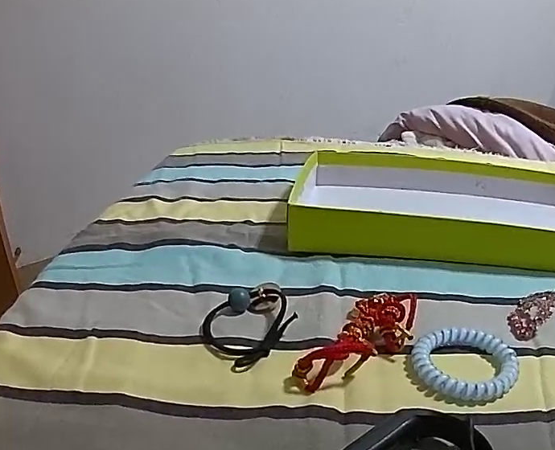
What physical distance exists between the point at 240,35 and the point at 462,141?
790 mm

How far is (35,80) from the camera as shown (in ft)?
3.907

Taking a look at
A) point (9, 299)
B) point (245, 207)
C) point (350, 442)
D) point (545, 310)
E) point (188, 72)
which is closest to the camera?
point (350, 442)

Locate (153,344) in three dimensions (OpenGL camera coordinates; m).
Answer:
(-0.068, -0.060, -0.255)

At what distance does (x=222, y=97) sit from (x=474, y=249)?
1.186m

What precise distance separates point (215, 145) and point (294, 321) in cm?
40.4

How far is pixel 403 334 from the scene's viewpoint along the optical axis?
239 mm

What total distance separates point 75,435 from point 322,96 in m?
1.408

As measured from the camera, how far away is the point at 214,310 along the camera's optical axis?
274 mm

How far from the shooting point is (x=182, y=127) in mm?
1390

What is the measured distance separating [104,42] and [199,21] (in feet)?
0.844

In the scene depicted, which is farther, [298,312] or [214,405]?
[298,312]

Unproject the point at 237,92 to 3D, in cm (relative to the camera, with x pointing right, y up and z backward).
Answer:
(-12.7, 38.4, -140.6)

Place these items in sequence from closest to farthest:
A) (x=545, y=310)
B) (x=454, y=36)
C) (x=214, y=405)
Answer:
(x=214, y=405)
(x=545, y=310)
(x=454, y=36)

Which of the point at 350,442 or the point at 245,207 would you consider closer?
the point at 350,442

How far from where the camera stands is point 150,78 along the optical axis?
1304 millimetres

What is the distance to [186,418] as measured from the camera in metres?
0.203

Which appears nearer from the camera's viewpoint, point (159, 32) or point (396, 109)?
point (159, 32)

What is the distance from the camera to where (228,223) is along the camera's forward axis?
39.3cm

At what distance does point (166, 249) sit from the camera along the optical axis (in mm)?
352

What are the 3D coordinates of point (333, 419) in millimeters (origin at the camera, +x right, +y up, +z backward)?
(22, -82, -198)

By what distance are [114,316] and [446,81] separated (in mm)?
1594

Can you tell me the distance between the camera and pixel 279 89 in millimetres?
1445
